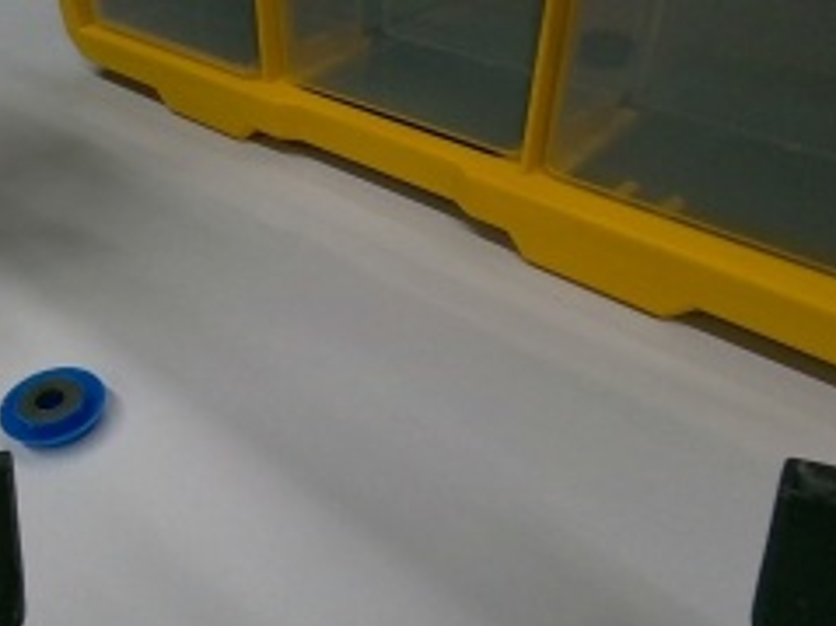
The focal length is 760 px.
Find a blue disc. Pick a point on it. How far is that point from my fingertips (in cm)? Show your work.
Where the fingertips would meet: pixel (370, 463), depth ~ 11.2 cm
Blue disc: pixel (50, 410), depth ~ 21.5 cm
Ahead = object depth - fingertip depth = 21.5 - 11.2 = 10.3 cm
Right of the fingertips ~ -8.2 cm
Down from the fingertips ~ -0.9 cm
Straight-line distance = sqrt(ahead**2 + right**2 + down**2) = sqrt(10.3**2 + (-8.2)**2 + (-0.9)**2) = 13.2 cm
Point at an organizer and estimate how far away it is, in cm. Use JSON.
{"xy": [760, 162], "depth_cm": 20.2}
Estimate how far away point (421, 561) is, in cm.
17.7
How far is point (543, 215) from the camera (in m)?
0.240
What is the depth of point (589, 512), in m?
0.183
